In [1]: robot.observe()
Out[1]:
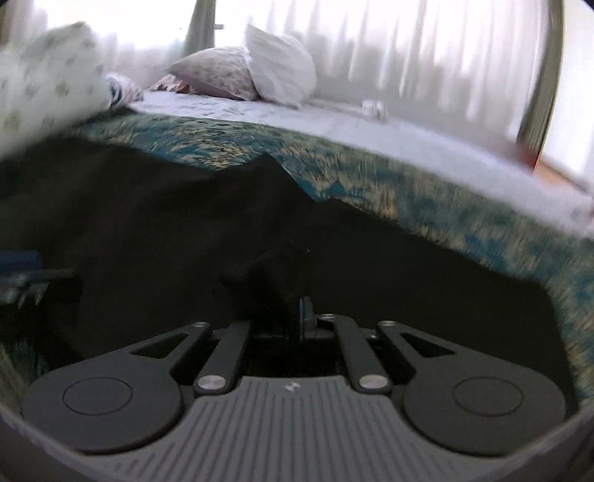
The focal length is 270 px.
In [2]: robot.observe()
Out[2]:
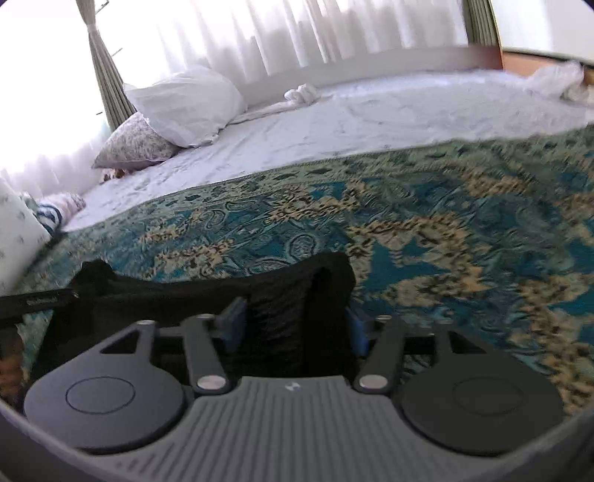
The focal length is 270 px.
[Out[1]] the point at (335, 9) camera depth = 120.9 centimeters
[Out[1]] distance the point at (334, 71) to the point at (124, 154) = 149.5 centimeters
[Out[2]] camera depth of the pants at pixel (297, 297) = 13.8 centimeters
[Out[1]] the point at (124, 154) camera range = 27.7 centimeters
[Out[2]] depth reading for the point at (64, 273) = 39.6 centimeters
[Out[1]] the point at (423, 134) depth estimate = 109.9 centimeters
